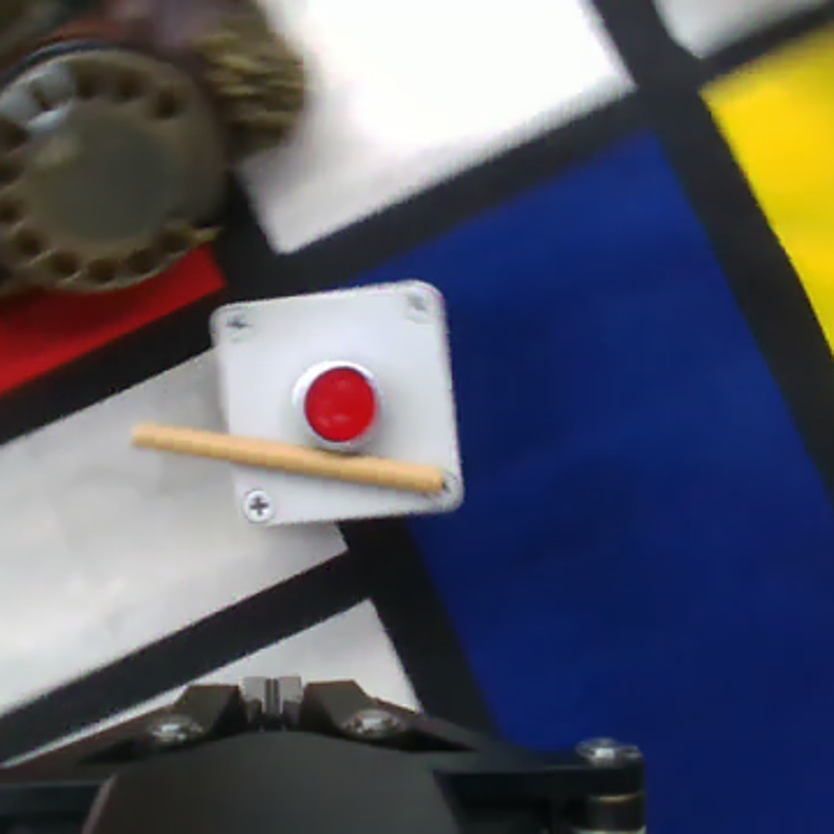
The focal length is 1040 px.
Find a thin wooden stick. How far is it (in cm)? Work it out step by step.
Position in the image: (406, 476)
Opposite edges: (133, 434), (444, 482)
Span in pixels = √((444 − 133)² + (482 − 434)²) = 315 px
True span ≈ 10.1 cm
Distance from the camera = focal length × true span / span in pixels = 1040 × 10.1 / 315 = 33.3 cm
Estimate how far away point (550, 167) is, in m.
0.425
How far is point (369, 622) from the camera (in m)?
0.421
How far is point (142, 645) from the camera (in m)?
0.419
